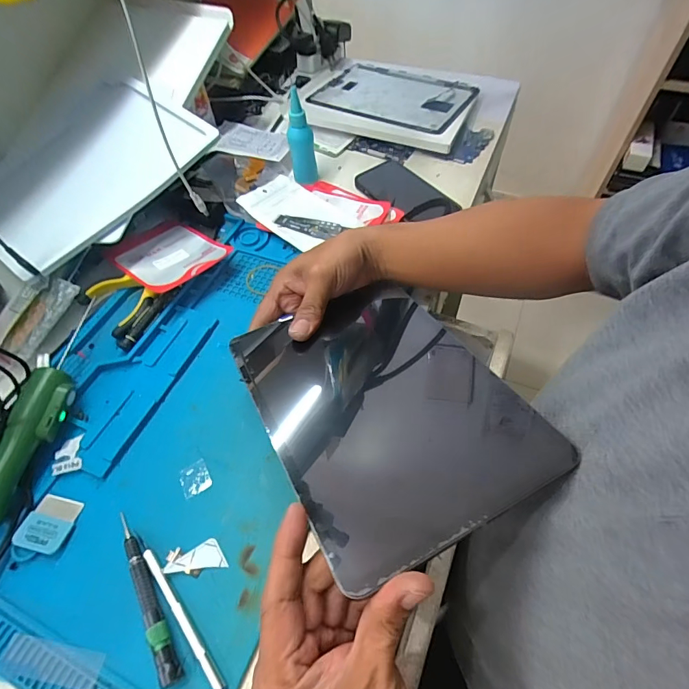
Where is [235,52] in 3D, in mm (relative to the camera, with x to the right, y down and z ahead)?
(-191, -514, 727)

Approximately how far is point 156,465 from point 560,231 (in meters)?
0.434

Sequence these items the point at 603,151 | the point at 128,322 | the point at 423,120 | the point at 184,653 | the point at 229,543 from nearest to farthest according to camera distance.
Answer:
1. the point at 184,653
2. the point at 229,543
3. the point at 128,322
4. the point at 423,120
5. the point at 603,151

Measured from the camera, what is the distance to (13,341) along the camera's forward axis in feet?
1.391

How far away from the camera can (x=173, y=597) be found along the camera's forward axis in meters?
0.311

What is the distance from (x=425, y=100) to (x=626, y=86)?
3.002 feet

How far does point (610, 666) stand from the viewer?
19.0 cm

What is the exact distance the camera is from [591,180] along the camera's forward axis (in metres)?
1.435

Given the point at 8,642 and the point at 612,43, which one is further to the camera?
the point at 612,43

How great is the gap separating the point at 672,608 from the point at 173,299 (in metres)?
0.480

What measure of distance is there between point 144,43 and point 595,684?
2.757 ft

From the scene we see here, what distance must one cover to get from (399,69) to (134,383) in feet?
2.401

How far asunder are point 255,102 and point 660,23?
3.746 feet

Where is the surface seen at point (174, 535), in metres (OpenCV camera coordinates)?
(-0.140, 0.157, 0.340)

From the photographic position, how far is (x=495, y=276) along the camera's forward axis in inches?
16.66

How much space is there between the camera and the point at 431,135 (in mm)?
619

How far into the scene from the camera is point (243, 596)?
314mm

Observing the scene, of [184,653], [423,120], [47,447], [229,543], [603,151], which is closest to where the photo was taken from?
[184,653]

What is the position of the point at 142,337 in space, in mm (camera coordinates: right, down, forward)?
(-219, -8, 447)

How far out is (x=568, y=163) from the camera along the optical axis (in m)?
1.404

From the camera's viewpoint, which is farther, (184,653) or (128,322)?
(128,322)

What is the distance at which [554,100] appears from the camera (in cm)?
126.1

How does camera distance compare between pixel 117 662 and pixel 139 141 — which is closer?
pixel 117 662
